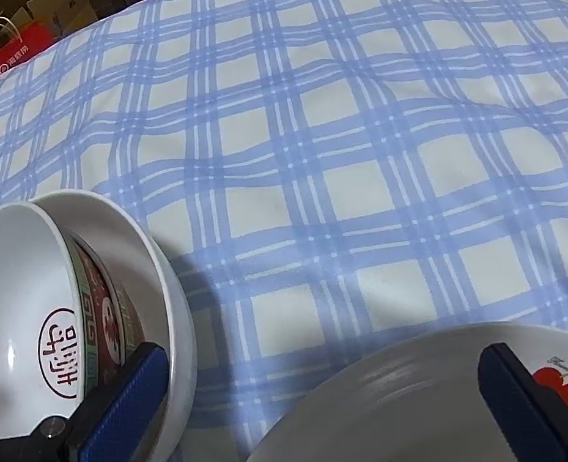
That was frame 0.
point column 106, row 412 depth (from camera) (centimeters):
7.5
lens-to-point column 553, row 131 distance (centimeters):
17.8
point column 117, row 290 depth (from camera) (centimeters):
13.5
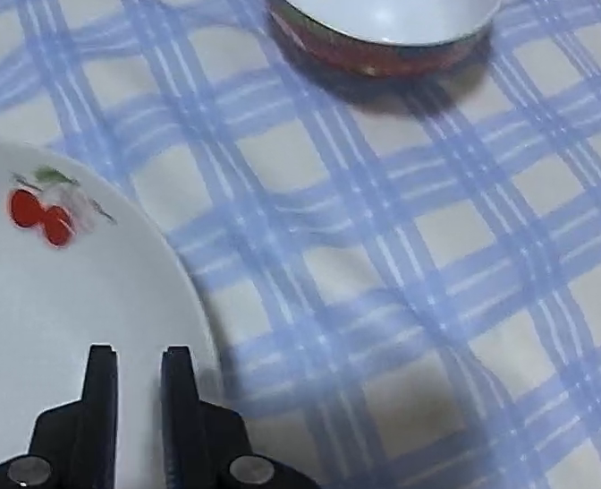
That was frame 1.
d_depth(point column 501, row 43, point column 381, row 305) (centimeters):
6.2
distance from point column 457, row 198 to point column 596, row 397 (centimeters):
9.8
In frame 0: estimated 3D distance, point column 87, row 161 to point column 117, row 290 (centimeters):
12.7
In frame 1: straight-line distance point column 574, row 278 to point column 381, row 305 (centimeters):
8.6
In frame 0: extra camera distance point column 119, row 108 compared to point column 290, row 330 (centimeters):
7.4
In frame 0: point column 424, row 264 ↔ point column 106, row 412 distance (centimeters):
13.9
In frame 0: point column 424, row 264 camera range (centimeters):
16.1
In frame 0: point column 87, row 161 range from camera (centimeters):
22.0
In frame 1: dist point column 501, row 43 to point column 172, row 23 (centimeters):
16.2
